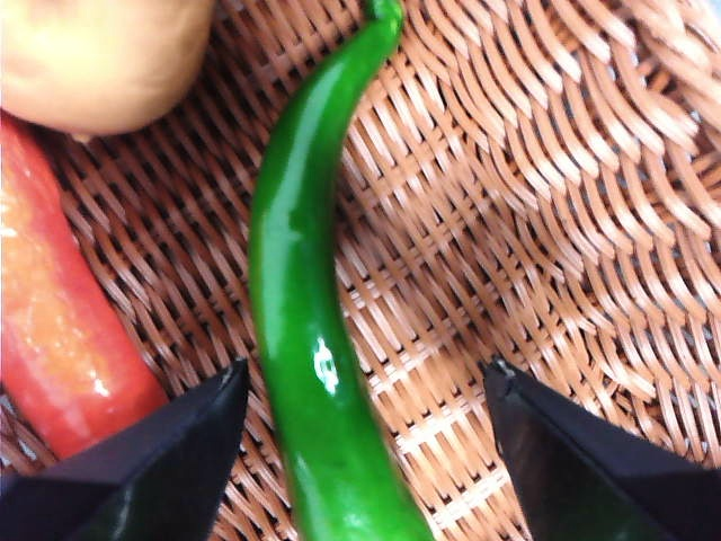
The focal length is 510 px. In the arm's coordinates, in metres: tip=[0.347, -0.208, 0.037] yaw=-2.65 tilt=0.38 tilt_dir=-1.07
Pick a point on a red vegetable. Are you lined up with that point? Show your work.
Red vegetable: pixel (56, 327)
Where the gripper would land: (368, 374)
Offset right in the image ≈ -0.071 m
Offset up in the image ≈ 0.014 m
Image right, in the arm's axes = (cos(yaw), sin(yaw)) = (cos(-2.65), sin(-2.65)) = (-0.882, -0.472)
Image up, in the arm's axes = (-sin(yaw), cos(yaw)) = (0.472, -0.882)
Move = offset right × image right + offset up × image up = -0.071 × (-0.882, -0.472) + 0.014 × (0.472, -0.882) = (0.069, 0.021) m
Goal = tip + move = (0.347, -0.208) + (0.069, 0.021) = (0.416, -0.187) m
Distance to move = √(0.069² + 0.021²) = 0.072 m
Lined up (within 0.02 m)? 0.072 ≥ 0.02, so no
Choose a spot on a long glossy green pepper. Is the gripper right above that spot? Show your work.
Long glossy green pepper: pixel (302, 327)
Where the gripper would land: (368, 374)
Offset right in the image ≈ -0.015 m
Offset up in the image ≈ 0.014 m
Image right, in the arm's axes = (cos(yaw), sin(yaw)) = (cos(-2.65), sin(-2.65)) = (-0.882, -0.472)
Image up, in the arm's axes = (-sin(yaw), cos(yaw)) = (0.472, -0.882)
Move = offset right × image right + offset up × image up = -0.015 × (-0.882, -0.472) + 0.014 × (0.472, -0.882) = (0.020, -0.005) m
Goal = tip + move = (0.347, -0.208) + (0.020, -0.005) = (0.367, -0.213) m
Distance to move = √(0.020² + (-0.005)²) = 0.021 m
Lined up (within 0.02 m)? 0.021 ≥ 0.02, so no
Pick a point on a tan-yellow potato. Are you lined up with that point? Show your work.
Tan-yellow potato: pixel (103, 58)
Where the gripper would land: (368, 374)
Offset right in the image ≈ -0.051 m
Offset up in the image ≈ 0.067 m
Image right, in the arm's axes = (cos(yaw), sin(yaw)) = (cos(-2.65), sin(-2.65)) = (-0.882, -0.472)
Image up, in the arm's axes = (-sin(yaw), cos(yaw)) = (0.472, -0.882)
Move = offset right × image right + offset up × image up = -0.051 × (-0.882, -0.472) + 0.067 × (0.472, -0.882) = (0.077, -0.035) m
Goal = tip + move = (0.347, -0.208) + (0.077, -0.035) = (0.424, -0.243) m
Distance to move = √(0.077² + (-0.035)²) = 0.085 m
Lined up (within 0.02 m)? 0.085 ≥ 0.02, so no
